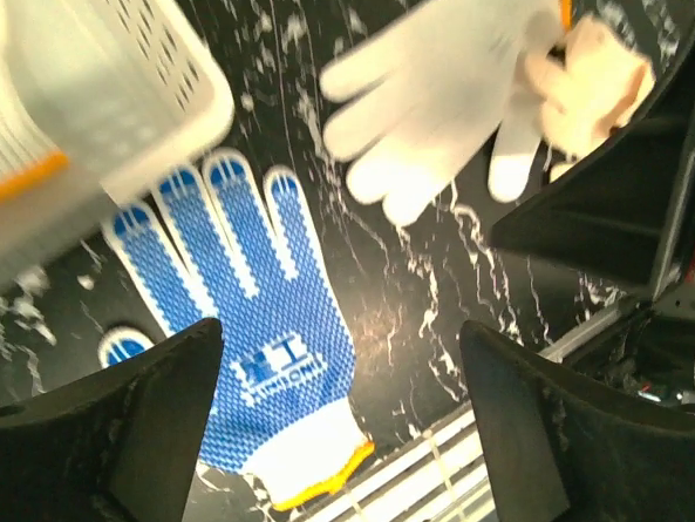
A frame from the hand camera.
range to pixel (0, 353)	9 in.
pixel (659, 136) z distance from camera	7 in.
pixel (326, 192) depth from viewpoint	12 in.
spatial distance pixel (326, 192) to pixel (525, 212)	5 in.
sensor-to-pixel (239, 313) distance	11 in.
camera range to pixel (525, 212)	8 in.
